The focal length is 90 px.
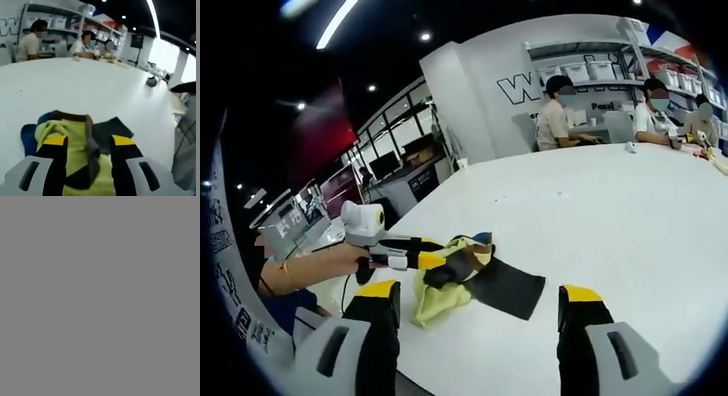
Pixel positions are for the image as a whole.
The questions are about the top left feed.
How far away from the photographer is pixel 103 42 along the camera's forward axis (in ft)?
10.874

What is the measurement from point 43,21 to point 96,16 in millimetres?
3144

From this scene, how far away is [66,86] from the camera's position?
1.368ft

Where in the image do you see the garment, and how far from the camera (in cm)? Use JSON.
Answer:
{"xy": [78, 157], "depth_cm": 13.9}

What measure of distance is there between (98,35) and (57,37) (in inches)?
52.15

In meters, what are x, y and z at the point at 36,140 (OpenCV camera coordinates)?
(-0.129, 0.095, 0.159)

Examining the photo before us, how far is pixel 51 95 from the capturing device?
0.334 m

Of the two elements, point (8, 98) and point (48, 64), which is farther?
point (48, 64)

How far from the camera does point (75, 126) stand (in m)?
0.197

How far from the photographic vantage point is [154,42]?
3968 mm

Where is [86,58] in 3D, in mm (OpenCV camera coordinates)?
(-154, -552, 1235)

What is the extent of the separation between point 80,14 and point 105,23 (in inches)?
85.03

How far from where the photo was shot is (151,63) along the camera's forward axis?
3252 millimetres

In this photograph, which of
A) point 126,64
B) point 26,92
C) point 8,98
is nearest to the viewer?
point 8,98

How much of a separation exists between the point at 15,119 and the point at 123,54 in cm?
544.8

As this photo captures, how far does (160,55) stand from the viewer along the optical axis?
3932 millimetres

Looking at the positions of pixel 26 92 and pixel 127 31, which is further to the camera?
pixel 127 31

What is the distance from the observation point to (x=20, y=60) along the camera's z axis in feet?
2.785
